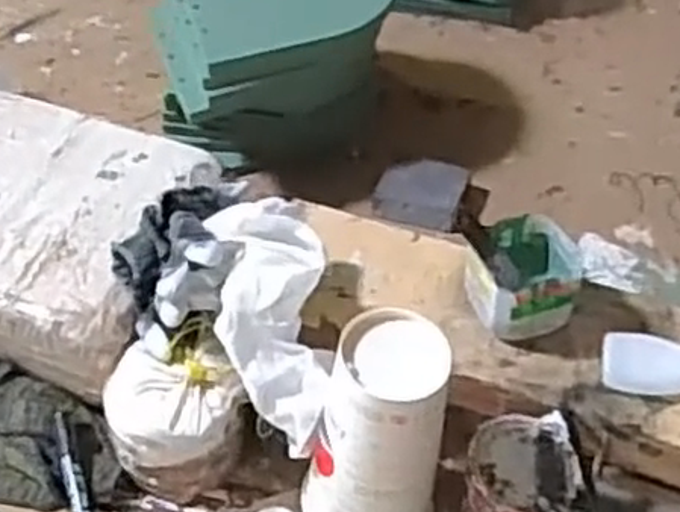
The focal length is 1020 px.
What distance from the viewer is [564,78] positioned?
39.24 inches

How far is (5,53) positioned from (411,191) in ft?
1.563

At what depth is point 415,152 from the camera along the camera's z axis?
0.940 metres

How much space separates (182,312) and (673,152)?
50.6 centimetres

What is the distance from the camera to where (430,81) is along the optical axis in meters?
1.015

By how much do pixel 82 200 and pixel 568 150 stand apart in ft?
1.444

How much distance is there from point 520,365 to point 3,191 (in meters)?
0.404

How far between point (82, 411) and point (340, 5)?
0.378 m

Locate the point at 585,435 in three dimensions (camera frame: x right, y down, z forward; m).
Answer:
(0.155, 0.113, 0.683)

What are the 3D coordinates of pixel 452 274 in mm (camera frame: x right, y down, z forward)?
(79, 12, 739)

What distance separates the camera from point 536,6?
3.466 feet

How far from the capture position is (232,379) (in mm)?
651

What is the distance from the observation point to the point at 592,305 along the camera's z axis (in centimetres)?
73.3

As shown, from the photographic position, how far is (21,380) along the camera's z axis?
74.3cm

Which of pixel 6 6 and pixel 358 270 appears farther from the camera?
pixel 6 6

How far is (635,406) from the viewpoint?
67.5 cm

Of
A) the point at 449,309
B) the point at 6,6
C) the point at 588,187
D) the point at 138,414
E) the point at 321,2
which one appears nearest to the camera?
the point at 138,414

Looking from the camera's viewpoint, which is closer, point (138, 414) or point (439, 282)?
point (138, 414)

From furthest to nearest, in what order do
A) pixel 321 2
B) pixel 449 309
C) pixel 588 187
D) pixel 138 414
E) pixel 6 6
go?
pixel 6 6, pixel 588 187, pixel 321 2, pixel 449 309, pixel 138 414

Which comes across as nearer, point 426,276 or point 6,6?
point 426,276

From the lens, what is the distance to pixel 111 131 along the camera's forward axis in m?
0.811

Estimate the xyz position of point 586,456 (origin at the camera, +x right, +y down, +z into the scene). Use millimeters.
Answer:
(156, 126, 686)

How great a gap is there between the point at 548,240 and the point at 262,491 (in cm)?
26.3
